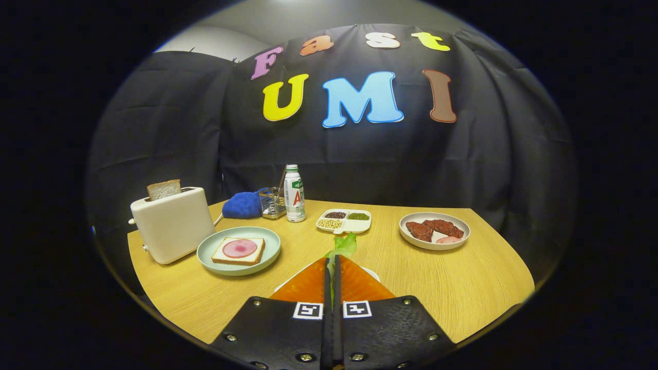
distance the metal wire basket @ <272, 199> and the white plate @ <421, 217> Approximately 50.8 cm.
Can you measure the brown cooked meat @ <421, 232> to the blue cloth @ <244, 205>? Just about 58.4 cm.
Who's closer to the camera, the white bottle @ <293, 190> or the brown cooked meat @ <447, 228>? The brown cooked meat is in front.
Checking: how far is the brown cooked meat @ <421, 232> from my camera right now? The depth is 38.7 cm.
